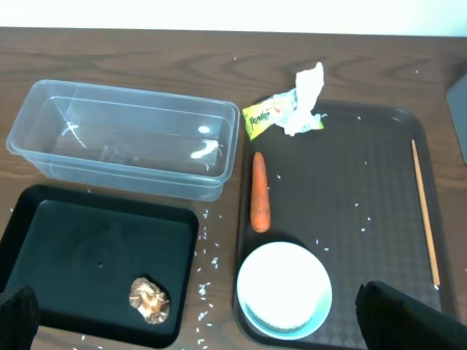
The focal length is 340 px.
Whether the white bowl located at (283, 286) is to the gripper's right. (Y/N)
Y
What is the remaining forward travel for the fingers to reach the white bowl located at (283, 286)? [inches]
10.9 inches along the approach axis.
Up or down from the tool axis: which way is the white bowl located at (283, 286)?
The gripper should go down.
